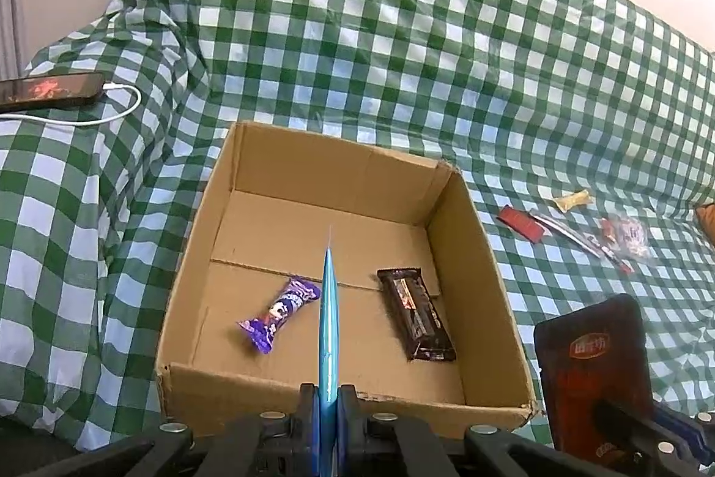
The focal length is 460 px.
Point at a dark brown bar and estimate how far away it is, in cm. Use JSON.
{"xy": [418, 313], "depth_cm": 47.5}
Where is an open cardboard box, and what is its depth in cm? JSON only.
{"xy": [482, 267], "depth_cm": 44.7}
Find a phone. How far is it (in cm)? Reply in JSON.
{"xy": [36, 92], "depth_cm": 39.5}
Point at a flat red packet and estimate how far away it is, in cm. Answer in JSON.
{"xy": [592, 365], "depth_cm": 19.0}
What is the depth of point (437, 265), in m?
0.552
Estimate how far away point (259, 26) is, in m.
0.675
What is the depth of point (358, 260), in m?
0.540
